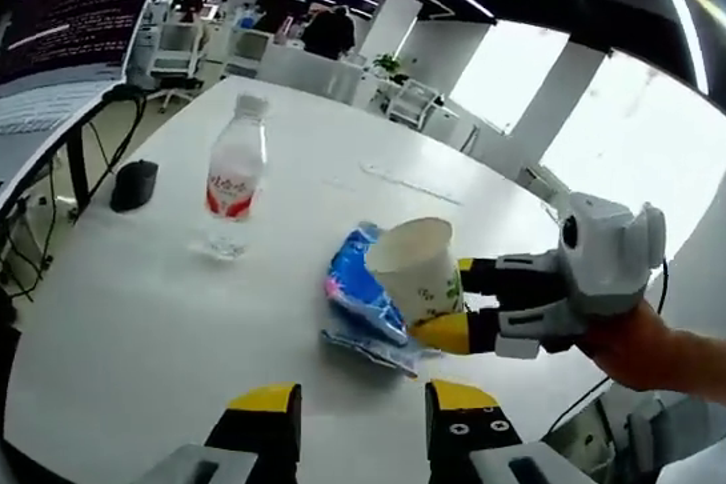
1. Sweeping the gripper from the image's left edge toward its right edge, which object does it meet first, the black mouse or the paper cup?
The black mouse
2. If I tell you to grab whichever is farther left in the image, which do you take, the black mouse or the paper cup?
The black mouse
